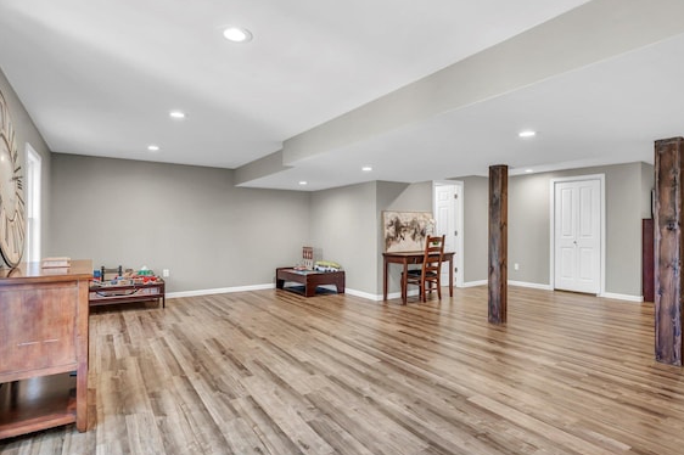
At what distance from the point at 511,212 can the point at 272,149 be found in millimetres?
5099

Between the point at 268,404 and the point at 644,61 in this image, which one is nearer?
the point at 644,61

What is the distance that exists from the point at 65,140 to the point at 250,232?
3283 mm

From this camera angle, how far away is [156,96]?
3.31m

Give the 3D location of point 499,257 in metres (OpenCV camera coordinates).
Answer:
(1.99, 0.38, 4.83)

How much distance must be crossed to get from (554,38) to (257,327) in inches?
159

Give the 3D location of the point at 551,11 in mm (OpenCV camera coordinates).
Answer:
(1092, -1123, 1980)

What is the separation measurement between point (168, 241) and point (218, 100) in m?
4.07

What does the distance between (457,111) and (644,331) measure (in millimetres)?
3642

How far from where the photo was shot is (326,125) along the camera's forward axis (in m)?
4.05

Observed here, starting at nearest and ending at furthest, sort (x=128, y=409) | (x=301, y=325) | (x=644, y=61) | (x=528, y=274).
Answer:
(x=644, y=61) < (x=128, y=409) < (x=301, y=325) < (x=528, y=274)

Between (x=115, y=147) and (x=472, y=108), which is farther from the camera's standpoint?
(x=115, y=147)

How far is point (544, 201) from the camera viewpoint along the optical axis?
724 cm

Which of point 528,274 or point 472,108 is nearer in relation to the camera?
point 472,108

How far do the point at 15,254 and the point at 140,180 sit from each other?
4.09 metres

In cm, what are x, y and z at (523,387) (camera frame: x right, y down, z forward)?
(136, 119, 286)

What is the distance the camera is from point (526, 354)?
3.60 m

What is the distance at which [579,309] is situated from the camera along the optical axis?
5.44 metres

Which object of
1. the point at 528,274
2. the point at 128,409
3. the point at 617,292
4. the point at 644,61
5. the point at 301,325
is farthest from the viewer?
the point at 528,274

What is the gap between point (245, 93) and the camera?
3.18 m

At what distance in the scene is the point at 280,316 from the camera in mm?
5244

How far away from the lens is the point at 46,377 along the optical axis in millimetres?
2848

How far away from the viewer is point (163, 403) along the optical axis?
8.75ft
